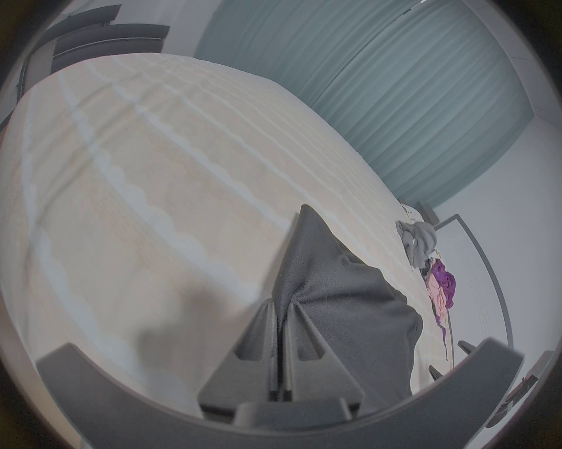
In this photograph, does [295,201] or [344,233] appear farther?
[344,233]

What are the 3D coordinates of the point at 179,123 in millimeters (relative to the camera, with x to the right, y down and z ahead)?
(-121, -122, 140)

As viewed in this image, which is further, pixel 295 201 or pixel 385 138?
pixel 385 138

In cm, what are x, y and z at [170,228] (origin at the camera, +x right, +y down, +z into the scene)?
(-7.4, 0.3, 9.0)

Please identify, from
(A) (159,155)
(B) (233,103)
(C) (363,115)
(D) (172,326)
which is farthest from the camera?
(C) (363,115)

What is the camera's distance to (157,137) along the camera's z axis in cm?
11.5

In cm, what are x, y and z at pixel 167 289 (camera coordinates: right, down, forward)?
(-6.5, 3.8, 7.1)

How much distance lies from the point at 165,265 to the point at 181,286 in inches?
0.63

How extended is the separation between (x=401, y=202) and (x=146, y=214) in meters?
1.952

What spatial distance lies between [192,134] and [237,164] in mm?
66

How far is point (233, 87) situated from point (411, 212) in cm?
148.0

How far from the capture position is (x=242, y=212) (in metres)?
0.133

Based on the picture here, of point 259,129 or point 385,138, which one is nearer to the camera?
point 259,129

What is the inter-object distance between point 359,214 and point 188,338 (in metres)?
0.332

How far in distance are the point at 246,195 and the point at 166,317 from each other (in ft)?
0.391

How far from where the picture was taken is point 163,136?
0.393 feet

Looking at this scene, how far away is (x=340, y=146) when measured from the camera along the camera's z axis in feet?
2.062

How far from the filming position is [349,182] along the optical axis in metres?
0.374

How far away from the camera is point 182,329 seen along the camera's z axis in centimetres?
6.5

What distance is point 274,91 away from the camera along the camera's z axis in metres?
0.590

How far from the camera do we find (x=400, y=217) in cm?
72.8

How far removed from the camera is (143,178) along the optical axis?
3.60 inches

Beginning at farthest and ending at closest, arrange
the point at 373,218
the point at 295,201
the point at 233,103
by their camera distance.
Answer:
the point at 373,218 > the point at 233,103 > the point at 295,201
